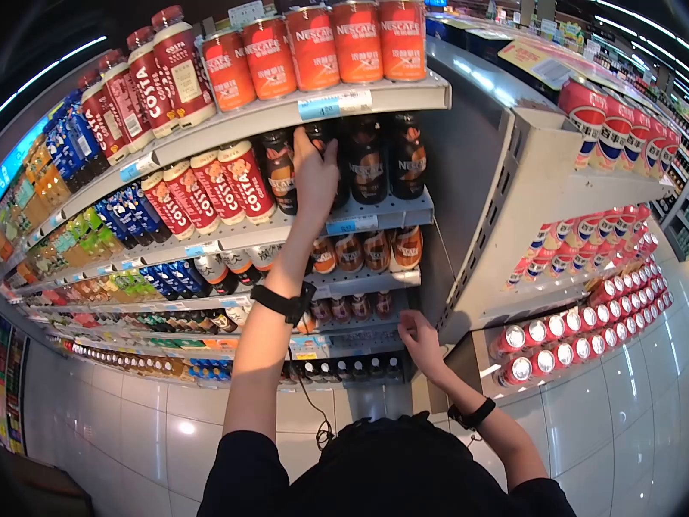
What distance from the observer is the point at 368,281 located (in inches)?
23.37

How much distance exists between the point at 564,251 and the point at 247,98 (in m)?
0.60

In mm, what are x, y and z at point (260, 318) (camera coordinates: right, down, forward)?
(-100, 71, 298)

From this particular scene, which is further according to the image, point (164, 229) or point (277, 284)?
point (164, 229)

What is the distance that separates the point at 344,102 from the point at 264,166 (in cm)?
17.6

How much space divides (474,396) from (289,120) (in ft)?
1.59

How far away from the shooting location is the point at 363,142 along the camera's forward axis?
1.113 feet

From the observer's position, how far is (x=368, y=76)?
24.8cm

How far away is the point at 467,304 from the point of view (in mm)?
447

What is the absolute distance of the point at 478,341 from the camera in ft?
2.07

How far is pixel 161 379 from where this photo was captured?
1342 mm

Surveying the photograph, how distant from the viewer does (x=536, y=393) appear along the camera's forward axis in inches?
45.66

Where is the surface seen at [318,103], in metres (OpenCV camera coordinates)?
(-0.030, -0.168, 0.252)

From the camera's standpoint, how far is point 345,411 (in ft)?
4.35

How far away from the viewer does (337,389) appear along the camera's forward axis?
1.37m

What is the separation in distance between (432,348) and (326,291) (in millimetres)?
272

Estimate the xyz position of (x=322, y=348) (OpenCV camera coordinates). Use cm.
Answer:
(-9.1, 36.3, 103.0)

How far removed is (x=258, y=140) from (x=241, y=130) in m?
0.07

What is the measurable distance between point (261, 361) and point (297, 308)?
83mm
